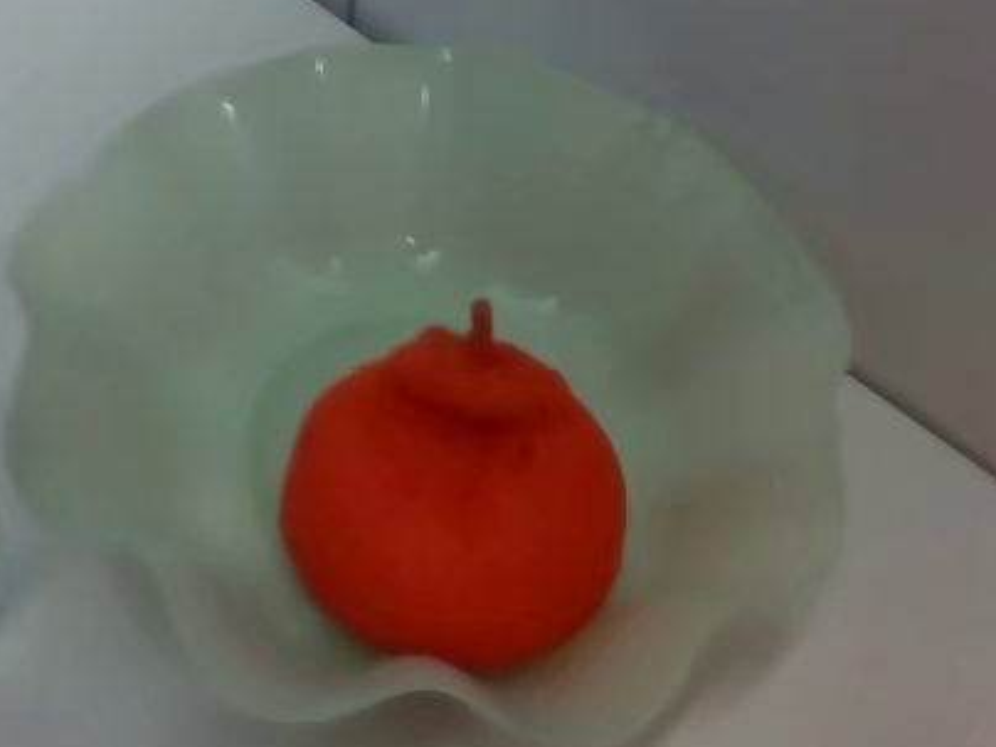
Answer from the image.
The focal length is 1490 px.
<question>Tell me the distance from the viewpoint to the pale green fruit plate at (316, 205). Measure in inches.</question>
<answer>approx. 17.6 inches</answer>
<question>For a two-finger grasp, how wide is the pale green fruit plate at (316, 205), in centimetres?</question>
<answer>approx. 20.4 centimetres</answer>
